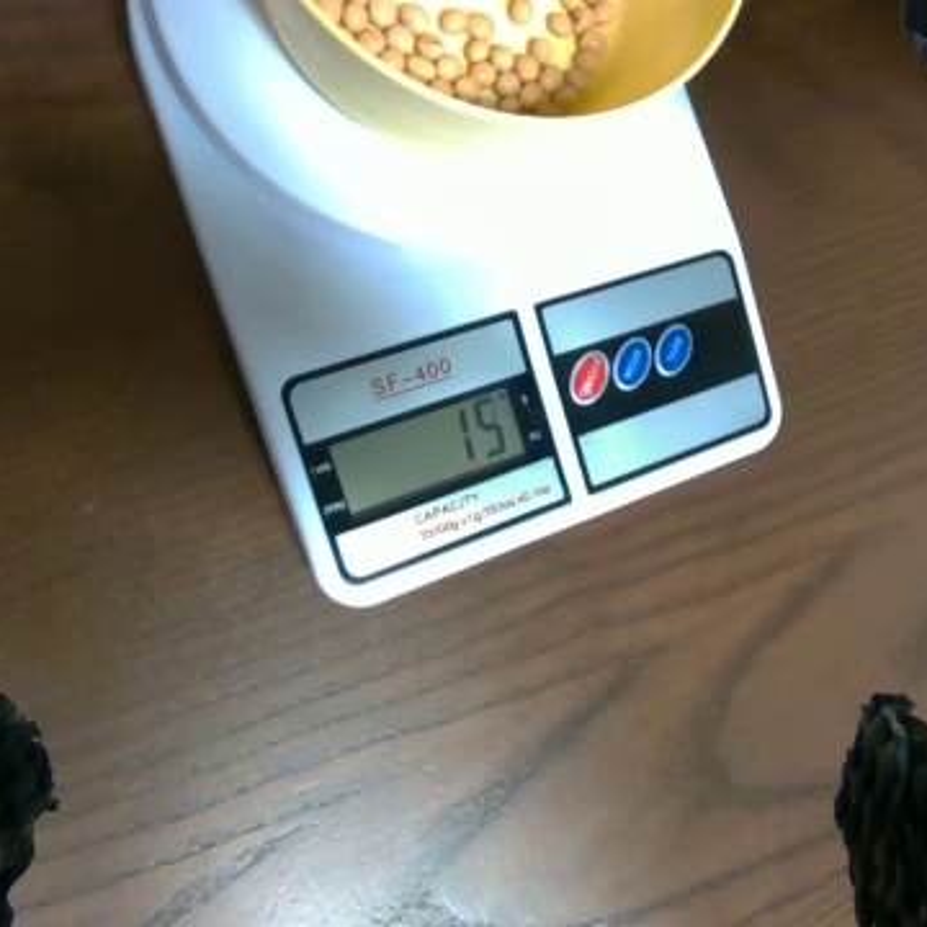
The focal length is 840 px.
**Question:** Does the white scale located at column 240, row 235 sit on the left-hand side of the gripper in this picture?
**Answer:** yes

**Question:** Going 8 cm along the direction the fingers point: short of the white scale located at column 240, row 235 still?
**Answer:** yes

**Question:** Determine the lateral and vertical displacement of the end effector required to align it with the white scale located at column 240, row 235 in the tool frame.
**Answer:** left: 5.2 cm, up: 3.2 cm

